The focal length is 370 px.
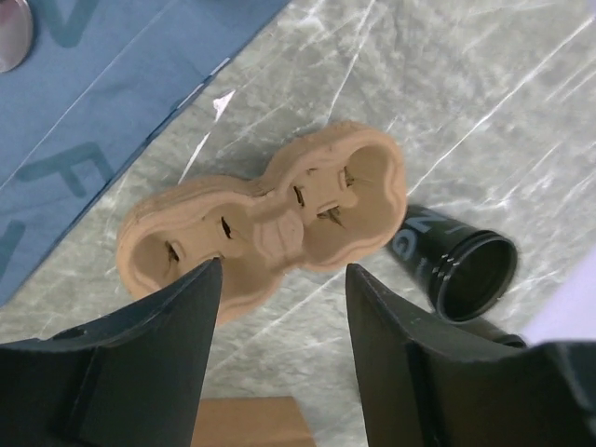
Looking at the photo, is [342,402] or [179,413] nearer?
[179,413]

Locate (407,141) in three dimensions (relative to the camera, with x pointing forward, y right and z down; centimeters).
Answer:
(35.3, 10.7, -8.2)

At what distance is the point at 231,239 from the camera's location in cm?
29.7

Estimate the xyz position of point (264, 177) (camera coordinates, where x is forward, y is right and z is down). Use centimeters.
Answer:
(26.2, -2.4, -3.5)

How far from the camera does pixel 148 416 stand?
8.0 centimetres

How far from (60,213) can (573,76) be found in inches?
20.46

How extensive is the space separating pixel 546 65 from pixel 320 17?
264 millimetres

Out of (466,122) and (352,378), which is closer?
(466,122)

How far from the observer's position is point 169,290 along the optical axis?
0.108 m

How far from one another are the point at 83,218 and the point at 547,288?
0.645 m

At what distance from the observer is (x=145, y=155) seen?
27.1 centimetres

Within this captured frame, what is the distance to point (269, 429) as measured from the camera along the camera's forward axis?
0.390 m

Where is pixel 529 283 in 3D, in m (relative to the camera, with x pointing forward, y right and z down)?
(0.548, 0.353, 0.088)

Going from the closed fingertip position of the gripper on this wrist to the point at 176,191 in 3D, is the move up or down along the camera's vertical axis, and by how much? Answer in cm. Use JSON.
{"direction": "up", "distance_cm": 4.0}

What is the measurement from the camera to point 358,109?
319 mm

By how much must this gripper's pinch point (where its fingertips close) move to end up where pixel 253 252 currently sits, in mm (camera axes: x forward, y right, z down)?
(134, -27, 3)

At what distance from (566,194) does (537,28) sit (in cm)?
23.9

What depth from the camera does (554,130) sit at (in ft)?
1.395

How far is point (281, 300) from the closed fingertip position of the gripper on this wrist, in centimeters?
23.8

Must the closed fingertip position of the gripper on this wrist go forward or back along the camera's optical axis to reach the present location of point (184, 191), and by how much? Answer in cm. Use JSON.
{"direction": "forward", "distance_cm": 8.7}

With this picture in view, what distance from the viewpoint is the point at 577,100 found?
41.7 cm

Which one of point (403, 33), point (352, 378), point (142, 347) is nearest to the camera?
point (142, 347)

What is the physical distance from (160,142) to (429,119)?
0.814ft

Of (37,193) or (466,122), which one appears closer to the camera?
(37,193)

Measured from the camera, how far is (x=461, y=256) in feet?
0.957

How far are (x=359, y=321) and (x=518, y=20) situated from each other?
37.1 centimetres

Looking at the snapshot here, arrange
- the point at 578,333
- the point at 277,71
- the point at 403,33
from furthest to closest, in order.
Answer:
1. the point at 578,333
2. the point at 403,33
3. the point at 277,71
